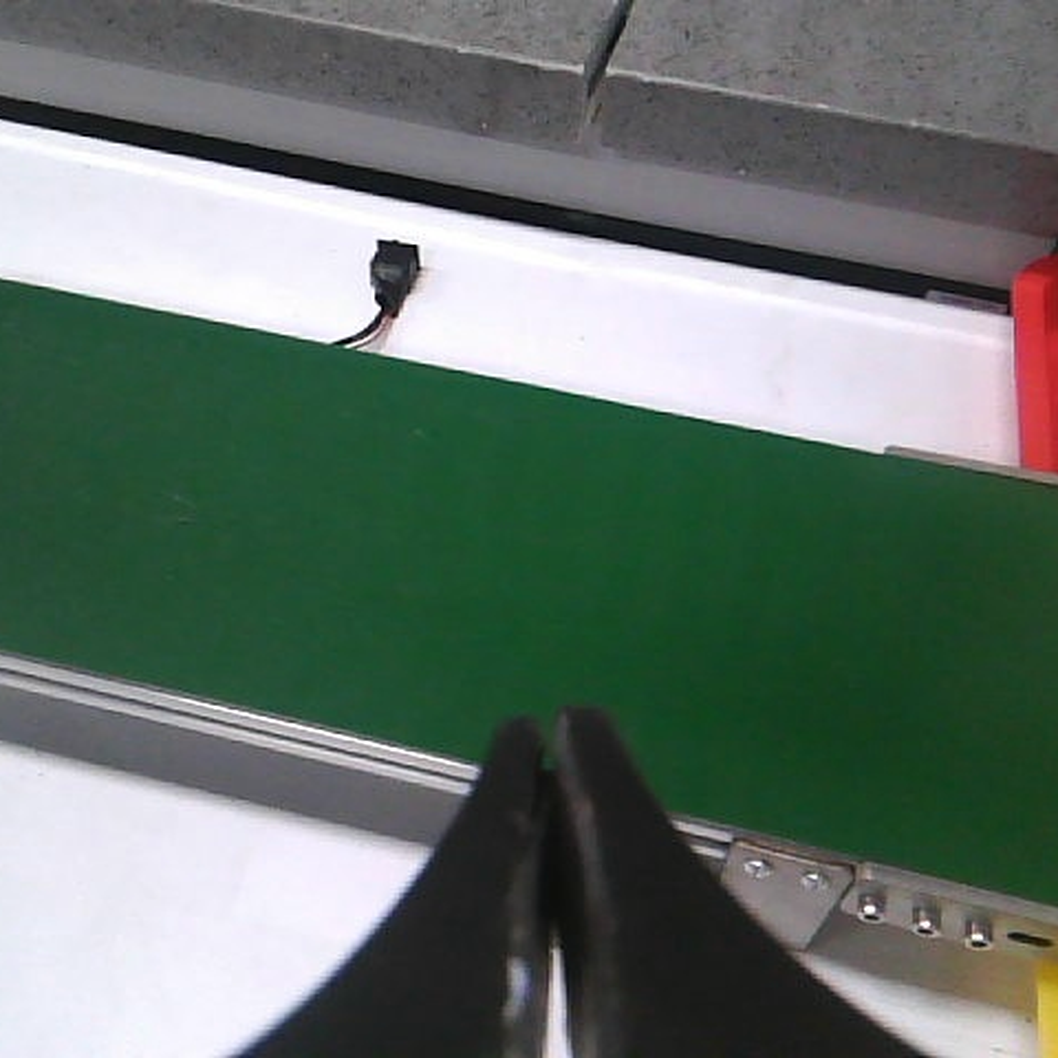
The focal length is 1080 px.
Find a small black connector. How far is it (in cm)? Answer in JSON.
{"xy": [395, 270], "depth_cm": 49.9}
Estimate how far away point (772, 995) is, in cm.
6.6
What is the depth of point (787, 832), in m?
0.288
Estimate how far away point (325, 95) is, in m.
0.510
